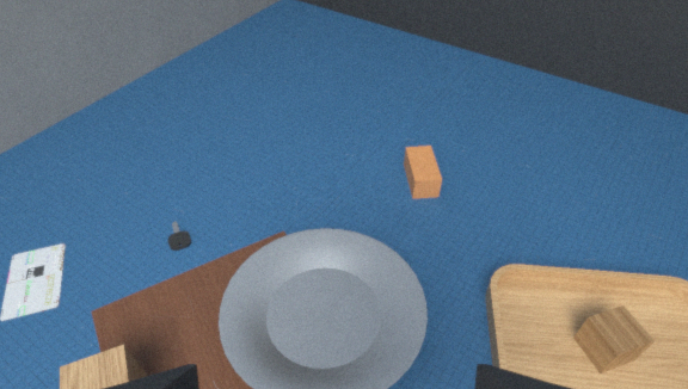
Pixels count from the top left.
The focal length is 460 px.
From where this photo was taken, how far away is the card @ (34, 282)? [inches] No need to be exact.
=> 18in
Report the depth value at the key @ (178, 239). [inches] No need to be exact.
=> 20in
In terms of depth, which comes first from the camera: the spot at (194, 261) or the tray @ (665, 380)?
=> The tray @ (665, 380)
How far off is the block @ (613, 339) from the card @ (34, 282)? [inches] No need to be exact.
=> 22in
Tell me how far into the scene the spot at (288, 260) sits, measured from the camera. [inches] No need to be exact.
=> 19in
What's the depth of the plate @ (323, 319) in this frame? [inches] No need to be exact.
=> 17in
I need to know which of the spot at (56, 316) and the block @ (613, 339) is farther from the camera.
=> The spot at (56, 316)
